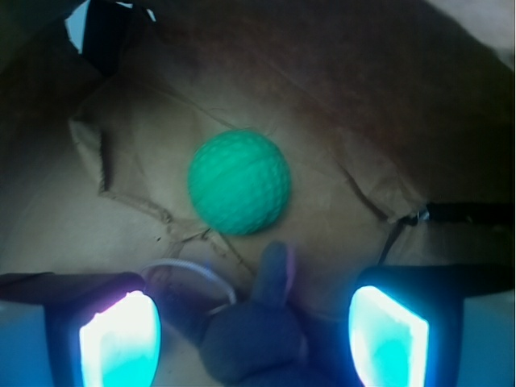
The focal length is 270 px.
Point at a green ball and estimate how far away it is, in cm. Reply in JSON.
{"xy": [239, 182], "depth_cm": 9.0}
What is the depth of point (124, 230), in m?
0.12
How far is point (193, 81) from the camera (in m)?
0.12
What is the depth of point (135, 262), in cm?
11.7
